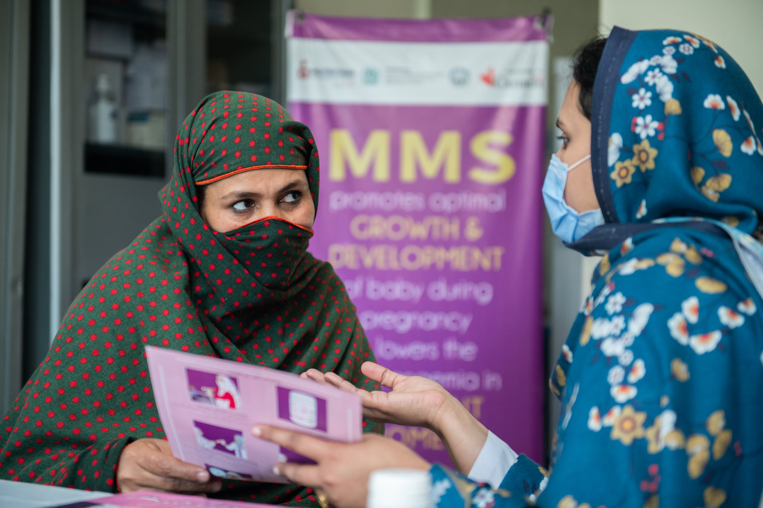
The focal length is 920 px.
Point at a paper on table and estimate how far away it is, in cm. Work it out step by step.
Pixel: (239, 405)
Edge pixels: (155, 398), (361, 429)
Apparent size = sqrt((361 - 155)**2 + (429 - 398)**2) = 208 px
Real size ~ 24.8 cm
Distance from the camera = focal length * real size / apparent size = 920 * 24.8 / 208 = 109.7 cm
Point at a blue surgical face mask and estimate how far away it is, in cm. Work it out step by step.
Pixel: (563, 211)
Edge pixels: (551, 156), (578, 239)
Apparent size = sqrt((578 - 551)**2 + (239 - 156)**2) = 87 px
Real size ~ 13.5 cm
Distance from the camera = focal length * real size / apparent size = 920 * 13.5 / 87 = 142.8 cm
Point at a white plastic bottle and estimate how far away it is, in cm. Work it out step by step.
Pixel: (102, 113)
Edge pixels: (102, 142), (104, 74)
Apparent size = sqrt((104 - 102)**2 + (142 - 74)**2) = 68 px
Real size ~ 17.6 cm
Distance from the camera = focal length * real size / apparent size = 920 * 17.6 / 68 = 238.1 cm
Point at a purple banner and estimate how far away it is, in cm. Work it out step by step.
Pixel: (438, 210)
Edge pixels: (392, 21), (514, 448)
Apparent size = sqrt((514 - 392)**2 + (448 - 21)**2) = 444 px
Real size ~ 127.3 cm
Distance from the camera = focal length * real size / apparent size = 920 * 127.3 / 444 = 263.8 cm
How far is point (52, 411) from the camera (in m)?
1.42
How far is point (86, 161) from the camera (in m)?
2.28
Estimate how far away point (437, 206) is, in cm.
263.7
